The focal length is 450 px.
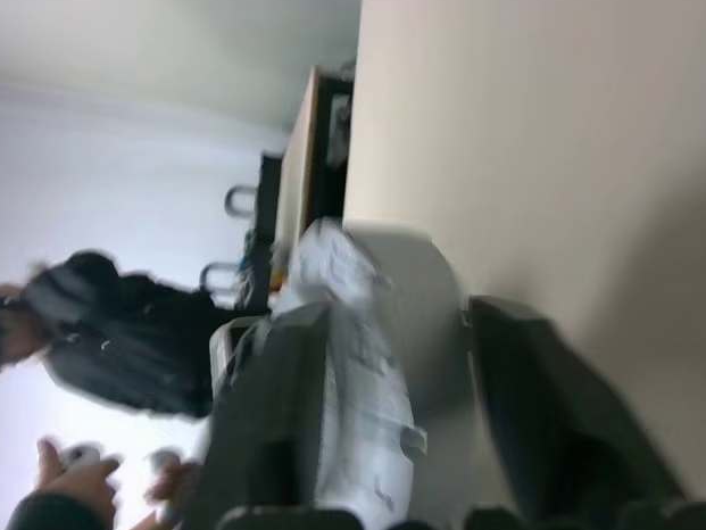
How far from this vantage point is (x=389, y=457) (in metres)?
0.093

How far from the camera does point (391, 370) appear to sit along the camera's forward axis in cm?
8.9

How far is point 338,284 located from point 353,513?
0.056 metres

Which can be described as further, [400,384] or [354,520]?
[400,384]

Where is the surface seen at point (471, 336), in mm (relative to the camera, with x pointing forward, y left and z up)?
(94, -25, -15)

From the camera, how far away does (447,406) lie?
0.312ft

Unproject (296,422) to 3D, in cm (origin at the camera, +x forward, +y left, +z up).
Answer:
(6.3, 0.8, -2.2)

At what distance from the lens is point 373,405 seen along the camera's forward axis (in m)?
0.096

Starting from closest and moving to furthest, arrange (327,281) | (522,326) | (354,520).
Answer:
1. (354,520)
2. (522,326)
3. (327,281)

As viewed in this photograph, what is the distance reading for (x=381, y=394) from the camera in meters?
0.093

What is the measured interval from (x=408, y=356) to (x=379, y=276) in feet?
0.056

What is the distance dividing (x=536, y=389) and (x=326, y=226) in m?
0.059

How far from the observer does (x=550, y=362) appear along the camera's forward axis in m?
0.071

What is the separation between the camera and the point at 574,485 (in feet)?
0.209

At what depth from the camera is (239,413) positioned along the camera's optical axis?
66 mm

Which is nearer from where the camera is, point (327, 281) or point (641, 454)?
point (641, 454)

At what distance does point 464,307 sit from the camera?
9.8 centimetres

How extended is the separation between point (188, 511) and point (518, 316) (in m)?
0.061

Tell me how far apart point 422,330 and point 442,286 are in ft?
0.036

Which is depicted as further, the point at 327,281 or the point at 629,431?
the point at 327,281

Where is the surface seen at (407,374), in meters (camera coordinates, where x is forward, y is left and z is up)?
(0.090, -0.011, -0.022)

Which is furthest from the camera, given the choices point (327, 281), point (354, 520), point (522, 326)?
point (327, 281)
